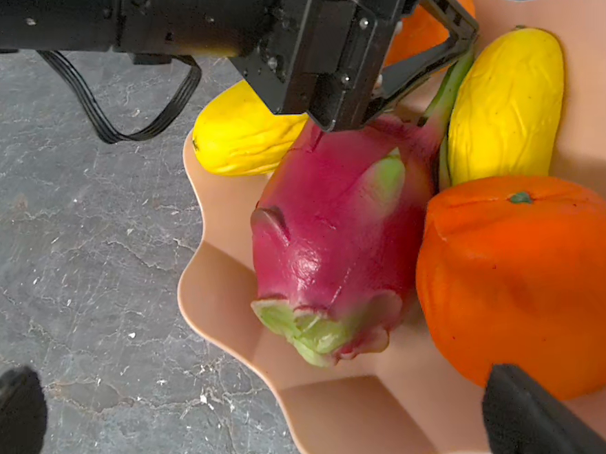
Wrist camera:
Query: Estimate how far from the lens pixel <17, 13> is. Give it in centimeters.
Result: 11.6 centimeters.
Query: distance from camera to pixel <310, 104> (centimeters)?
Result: 18.0 centimeters.
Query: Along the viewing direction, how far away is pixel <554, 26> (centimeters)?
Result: 23.9 centimeters.
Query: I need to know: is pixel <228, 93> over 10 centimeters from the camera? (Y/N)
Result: Y.
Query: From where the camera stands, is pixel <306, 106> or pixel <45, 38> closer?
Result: Pixel <45, 38>.
